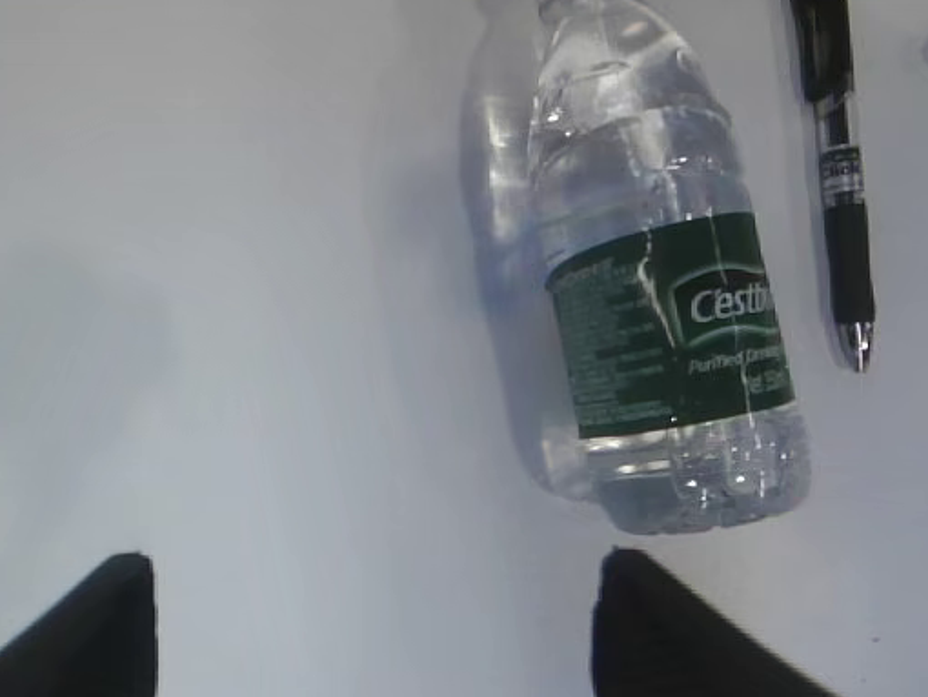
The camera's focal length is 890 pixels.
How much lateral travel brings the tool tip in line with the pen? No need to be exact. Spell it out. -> right: fifteen centimetres
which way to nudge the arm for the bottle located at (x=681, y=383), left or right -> right
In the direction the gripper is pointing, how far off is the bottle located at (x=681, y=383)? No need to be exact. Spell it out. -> twelve centimetres
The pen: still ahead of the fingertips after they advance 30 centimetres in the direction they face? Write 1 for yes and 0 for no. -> 0
